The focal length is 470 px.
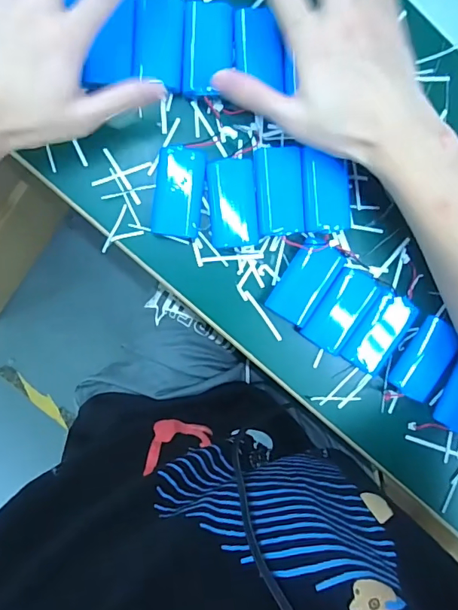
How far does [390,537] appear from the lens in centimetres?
31.4

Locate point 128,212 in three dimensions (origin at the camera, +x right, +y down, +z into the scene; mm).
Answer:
(-81, -75, 379)

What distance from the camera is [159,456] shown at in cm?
43.9

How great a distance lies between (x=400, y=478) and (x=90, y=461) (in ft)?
0.897

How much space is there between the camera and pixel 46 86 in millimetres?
309

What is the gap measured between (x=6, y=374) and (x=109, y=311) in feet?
0.940

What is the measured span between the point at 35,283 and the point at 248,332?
30.84 inches

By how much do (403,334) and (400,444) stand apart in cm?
9.7

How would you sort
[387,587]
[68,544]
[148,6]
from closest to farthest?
1. [387,587]
2. [68,544]
3. [148,6]

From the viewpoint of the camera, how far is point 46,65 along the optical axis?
304mm

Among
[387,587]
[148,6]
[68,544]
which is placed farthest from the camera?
[148,6]

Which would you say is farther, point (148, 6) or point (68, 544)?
point (148, 6)

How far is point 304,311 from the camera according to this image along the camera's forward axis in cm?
38.5

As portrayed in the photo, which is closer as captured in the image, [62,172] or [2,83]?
[2,83]

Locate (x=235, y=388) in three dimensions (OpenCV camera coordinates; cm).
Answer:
(0.8, 10.1, 56.8)

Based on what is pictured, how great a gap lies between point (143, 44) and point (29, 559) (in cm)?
35.8

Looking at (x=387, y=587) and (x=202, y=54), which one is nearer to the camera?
(x=387, y=587)

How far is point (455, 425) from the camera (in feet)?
1.303

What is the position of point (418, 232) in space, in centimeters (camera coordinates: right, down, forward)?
(13.4, -5.2, 33.3)

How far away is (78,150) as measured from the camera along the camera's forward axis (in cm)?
37.0

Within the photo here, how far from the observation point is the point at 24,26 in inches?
11.72

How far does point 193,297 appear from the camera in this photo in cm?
39.5

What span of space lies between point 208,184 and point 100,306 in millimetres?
722
